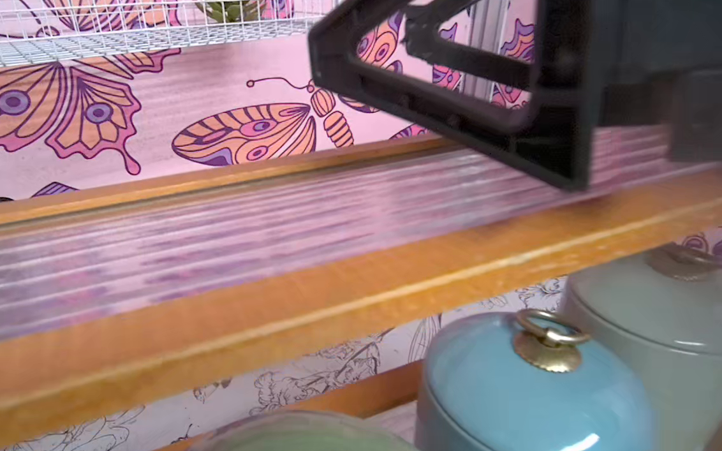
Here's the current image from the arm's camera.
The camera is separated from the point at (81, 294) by 0.093 m.
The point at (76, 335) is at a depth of 0.074 m.
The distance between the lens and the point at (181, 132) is 0.470 m.
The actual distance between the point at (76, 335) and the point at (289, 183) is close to 0.093 m.
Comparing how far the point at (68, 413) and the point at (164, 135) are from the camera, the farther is the point at (164, 135).
